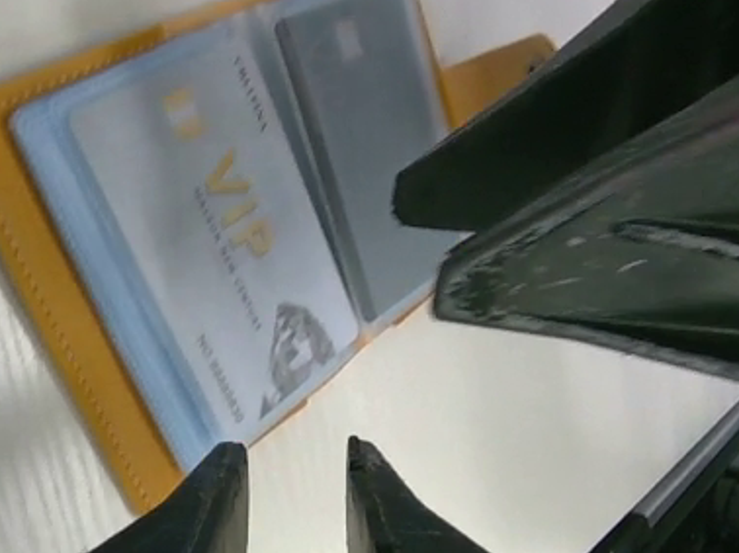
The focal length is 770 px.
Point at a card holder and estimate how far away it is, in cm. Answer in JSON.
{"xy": [173, 184], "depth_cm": 17.6}
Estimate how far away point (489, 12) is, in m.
0.27
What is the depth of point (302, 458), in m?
0.22
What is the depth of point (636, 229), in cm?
13.5
